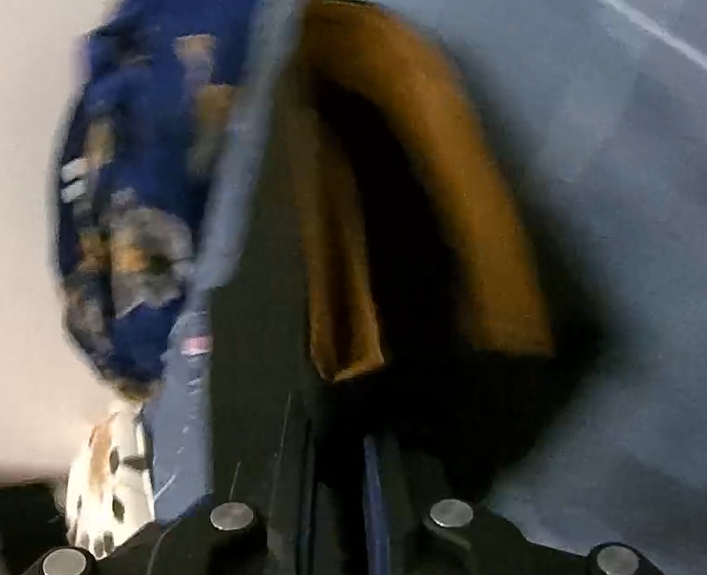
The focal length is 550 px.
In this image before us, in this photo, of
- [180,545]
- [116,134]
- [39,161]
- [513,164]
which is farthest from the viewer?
[39,161]

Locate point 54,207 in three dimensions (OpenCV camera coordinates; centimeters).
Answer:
(-39.4, -10.4, 63.8)

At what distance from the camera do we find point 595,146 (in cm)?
14.3

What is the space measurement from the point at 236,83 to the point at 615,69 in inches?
17.35

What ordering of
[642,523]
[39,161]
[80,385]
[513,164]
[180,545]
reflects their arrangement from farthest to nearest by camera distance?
[80,385] > [39,161] > [513,164] > [642,523] > [180,545]

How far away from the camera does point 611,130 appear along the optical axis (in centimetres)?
13.7

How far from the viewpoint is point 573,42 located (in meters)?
0.148

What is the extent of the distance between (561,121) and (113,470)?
1.005 meters

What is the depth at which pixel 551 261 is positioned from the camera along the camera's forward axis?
0.514 feet

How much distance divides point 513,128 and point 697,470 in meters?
0.122

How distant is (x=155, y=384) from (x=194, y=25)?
0.540m

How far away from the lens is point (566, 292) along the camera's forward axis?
150 millimetres

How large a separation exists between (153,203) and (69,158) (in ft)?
0.536

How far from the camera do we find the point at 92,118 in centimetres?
59.8

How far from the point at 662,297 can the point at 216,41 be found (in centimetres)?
47.4

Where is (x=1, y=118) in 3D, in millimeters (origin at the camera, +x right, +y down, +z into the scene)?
(-504, -240, 637)

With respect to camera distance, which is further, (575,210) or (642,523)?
(575,210)

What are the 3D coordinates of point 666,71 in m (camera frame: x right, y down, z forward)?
(0.083, -0.056, 0.119)

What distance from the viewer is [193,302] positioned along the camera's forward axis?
0.640 meters

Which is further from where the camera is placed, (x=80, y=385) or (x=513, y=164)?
(x=80, y=385)

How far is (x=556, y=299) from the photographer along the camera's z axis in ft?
0.505

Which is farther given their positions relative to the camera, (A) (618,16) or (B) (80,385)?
(B) (80,385)

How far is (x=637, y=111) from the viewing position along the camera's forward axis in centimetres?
12.8
